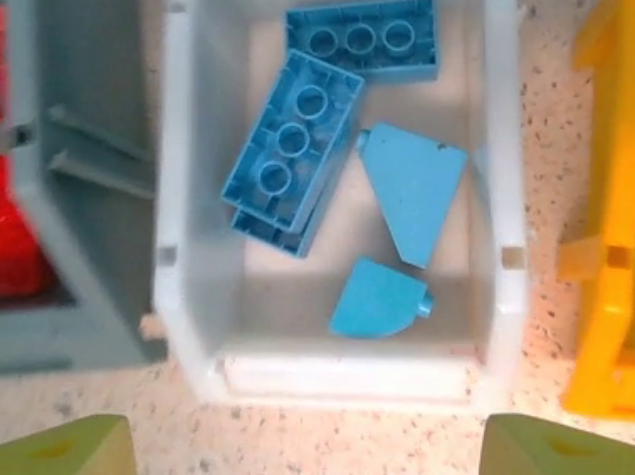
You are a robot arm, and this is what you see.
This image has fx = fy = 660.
To centre the orange-yellow bin at x=614, y=299 in the photo, should the orange-yellow bin at x=614, y=299 be slid right or left, as seen from the camera? Left
To slide the dark grey bin at x=68, y=130 to the horizontal centre of the photo, which way should it move, left or right? Right
